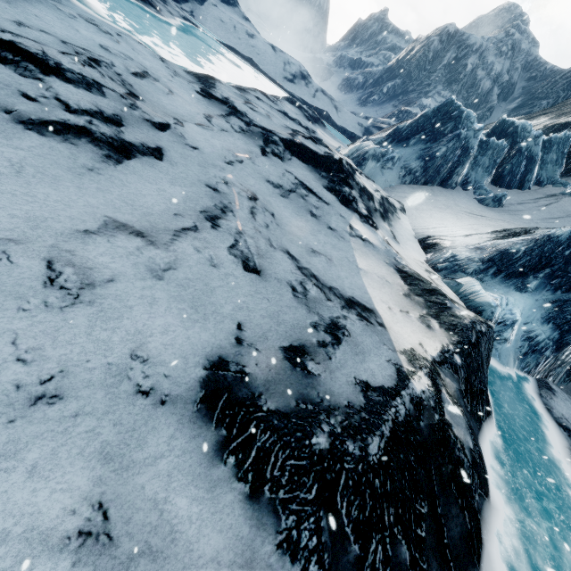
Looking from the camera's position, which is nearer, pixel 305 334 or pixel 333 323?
pixel 305 334

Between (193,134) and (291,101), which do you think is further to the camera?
(291,101)

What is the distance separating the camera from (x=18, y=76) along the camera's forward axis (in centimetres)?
565

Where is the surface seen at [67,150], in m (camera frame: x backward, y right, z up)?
(-5.38, -4.11, 2.55)

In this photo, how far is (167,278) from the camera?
4566 millimetres

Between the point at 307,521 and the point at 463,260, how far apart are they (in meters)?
14.4

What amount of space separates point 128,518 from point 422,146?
26.5m

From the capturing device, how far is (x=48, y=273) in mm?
3605

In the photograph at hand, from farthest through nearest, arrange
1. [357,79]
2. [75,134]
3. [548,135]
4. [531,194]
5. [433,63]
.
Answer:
[357,79] → [433,63] → [548,135] → [531,194] → [75,134]

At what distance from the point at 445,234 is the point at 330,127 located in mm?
23718

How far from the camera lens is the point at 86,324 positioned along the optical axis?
3477 millimetres

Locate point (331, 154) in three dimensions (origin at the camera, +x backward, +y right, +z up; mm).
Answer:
(-13711, 2207, 6277)

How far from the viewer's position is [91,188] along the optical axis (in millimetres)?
5164

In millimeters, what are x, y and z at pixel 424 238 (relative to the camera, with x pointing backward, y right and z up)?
(-16344, 7942, 2681)

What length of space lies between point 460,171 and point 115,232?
991 inches

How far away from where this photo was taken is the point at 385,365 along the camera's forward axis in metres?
5.50

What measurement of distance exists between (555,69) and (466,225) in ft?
234

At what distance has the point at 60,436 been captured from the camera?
2748mm

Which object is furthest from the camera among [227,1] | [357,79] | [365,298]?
[357,79]

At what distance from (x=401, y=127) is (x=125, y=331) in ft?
86.1

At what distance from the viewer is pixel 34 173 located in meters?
4.65

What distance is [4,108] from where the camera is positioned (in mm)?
5055

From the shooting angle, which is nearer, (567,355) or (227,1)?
(567,355)
